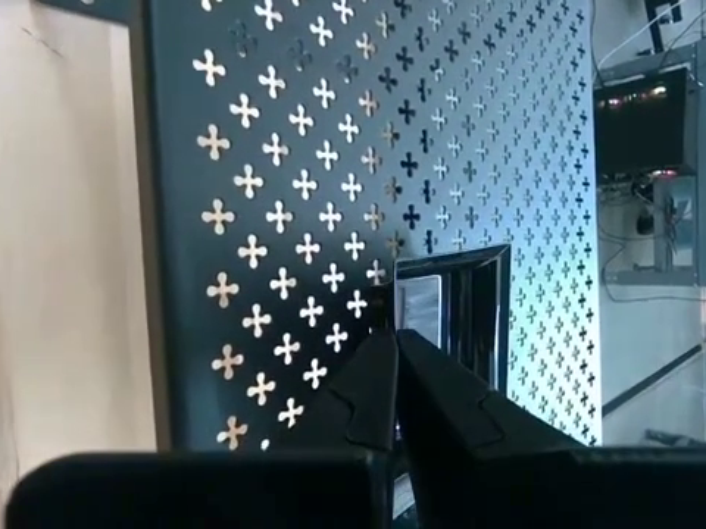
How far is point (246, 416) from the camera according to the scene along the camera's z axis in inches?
4.20

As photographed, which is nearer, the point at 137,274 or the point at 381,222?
the point at 381,222

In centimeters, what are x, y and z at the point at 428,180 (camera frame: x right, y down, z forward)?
(2.3, -2.6, 14.6)

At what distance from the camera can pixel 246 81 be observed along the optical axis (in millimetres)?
105

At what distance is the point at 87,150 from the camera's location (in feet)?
0.68

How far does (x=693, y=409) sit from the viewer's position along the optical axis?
3541mm

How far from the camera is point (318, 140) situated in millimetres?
118

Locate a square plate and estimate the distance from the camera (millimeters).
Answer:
[453, 318], 142 millimeters

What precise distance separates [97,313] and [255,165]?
145 millimetres

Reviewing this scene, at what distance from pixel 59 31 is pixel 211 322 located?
6.93 inches

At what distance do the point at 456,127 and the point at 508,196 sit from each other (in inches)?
1.50

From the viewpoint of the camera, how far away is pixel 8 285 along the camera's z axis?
0.19 meters

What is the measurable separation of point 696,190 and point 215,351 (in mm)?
2662

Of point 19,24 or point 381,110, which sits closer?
point 381,110

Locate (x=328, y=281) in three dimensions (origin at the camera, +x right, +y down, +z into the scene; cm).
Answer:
(-0.6, 0.4, 12.3)

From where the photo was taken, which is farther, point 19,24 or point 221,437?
point 19,24

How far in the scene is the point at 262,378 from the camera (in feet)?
0.36

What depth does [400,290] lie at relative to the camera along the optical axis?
0.14m
